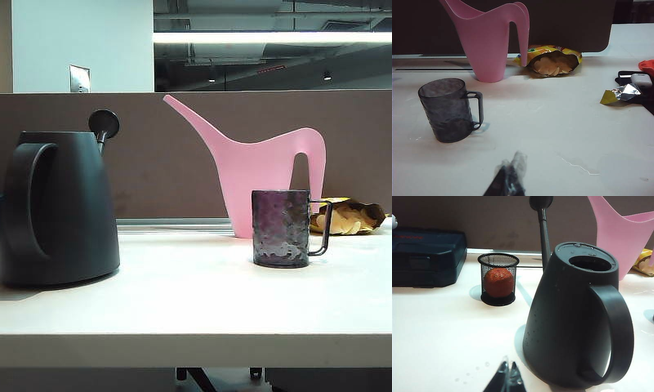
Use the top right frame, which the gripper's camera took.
The TCP must translate sideways to align with the crumpled foil wrapper at <619, 96>, by 21.4 centimeters right.
The approach-axis offset between the TCP and the crumpled foil wrapper at <619, 96> is 30.2 centimeters.
